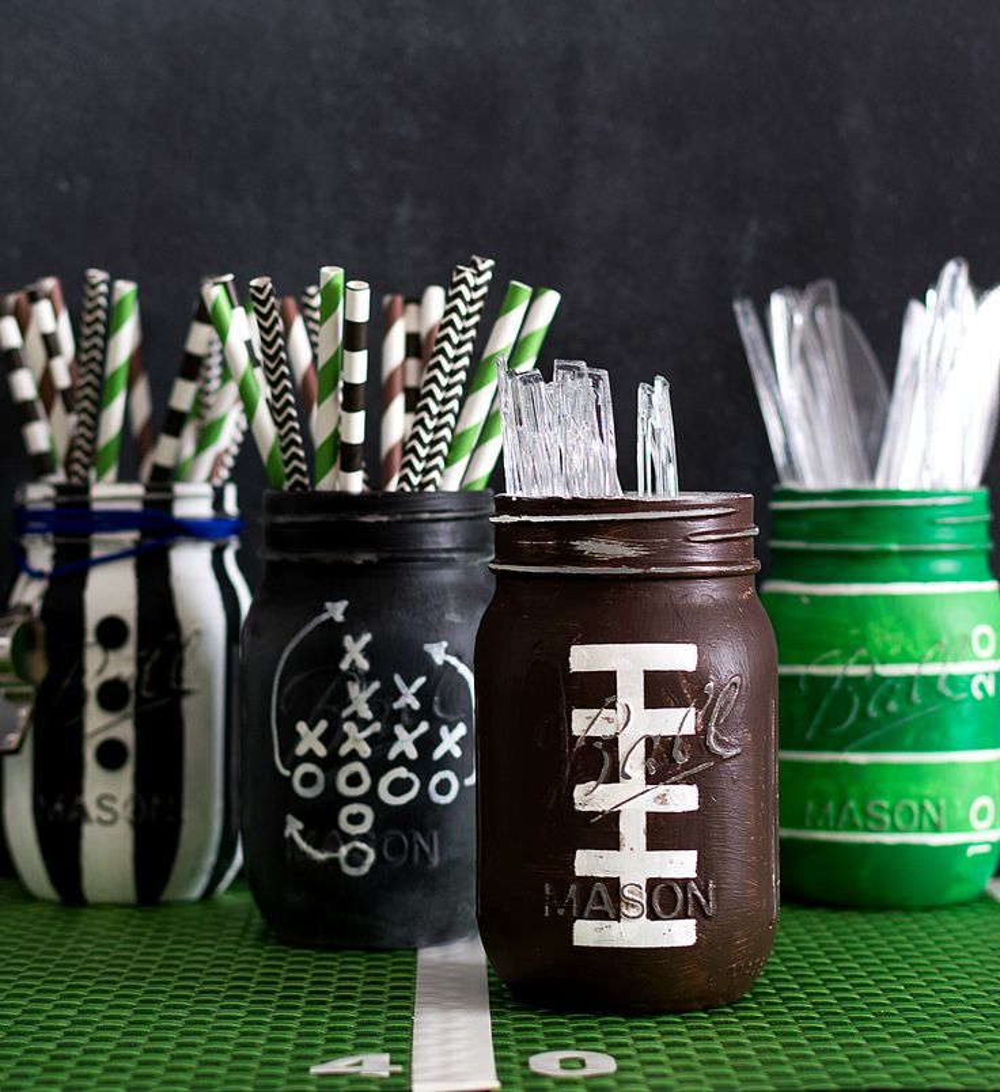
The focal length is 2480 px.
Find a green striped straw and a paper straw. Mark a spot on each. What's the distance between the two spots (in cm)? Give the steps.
Green striped straw: pixel (328, 376), depth ≈ 71.0 cm
Paper straw: pixel (455, 379), depth ≈ 71.6 cm
Gap in the image plane ≈ 3.6 cm
Depth gap = 71.6 - 71.0 = 0.6 cm
Straight-line distance = √(gap in the image plane² + depth gap²) = √(3.6² + 0.6²) = 3.6 cm
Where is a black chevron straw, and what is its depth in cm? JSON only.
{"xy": [438, 376], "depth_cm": 70.9}
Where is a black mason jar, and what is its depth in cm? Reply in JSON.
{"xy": [364, 716], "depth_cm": 69.5}
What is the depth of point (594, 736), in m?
0.627
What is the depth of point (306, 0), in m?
0.834
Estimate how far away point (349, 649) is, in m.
0.696
